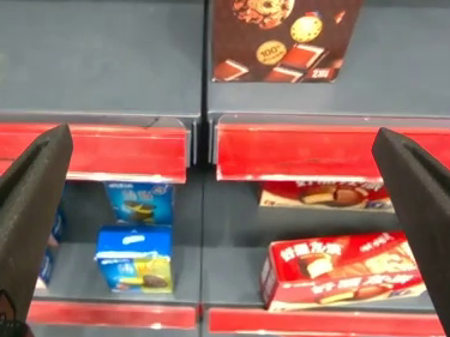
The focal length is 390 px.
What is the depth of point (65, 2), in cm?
36.1
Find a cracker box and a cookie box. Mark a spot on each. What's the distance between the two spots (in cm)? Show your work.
Cracker box: pixel (352, 269), depth ~ 53.6 cm
Cookie box: pixel (142, 199), depth ~ 63.1 cm
Gap in the image plane ~ 31.3 cm
Depth gap = 63.1 - 53.6 = 9.5 cm
Distance = sqrt(gap in the image plane**2 + depth gap**2) = sqrt(31.3**2 + 9.5**2) = 32.7 cm
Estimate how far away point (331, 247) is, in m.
0.55
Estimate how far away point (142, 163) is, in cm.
29.2
